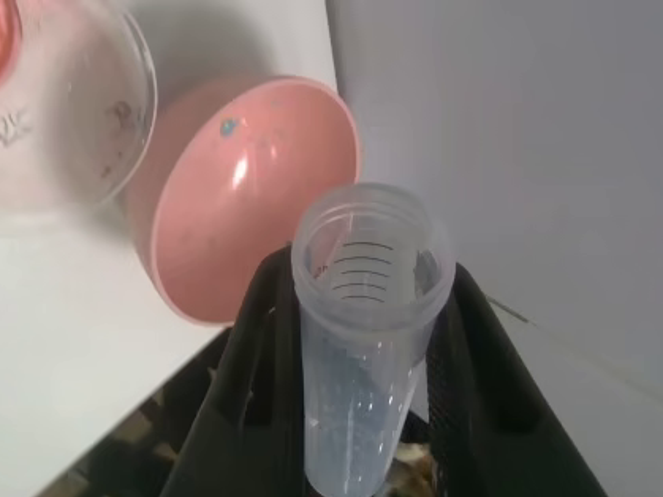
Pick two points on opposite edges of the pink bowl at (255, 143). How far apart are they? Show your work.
Real size: about 12.7 cm
Opposite edges: (149, 273), (315, 82)
Size in pixels = sqrt((315 - 149)^2 + (273 - 82)^2) = 253 px
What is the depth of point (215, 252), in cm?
34.1
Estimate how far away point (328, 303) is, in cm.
10.2
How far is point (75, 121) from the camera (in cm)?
25.6
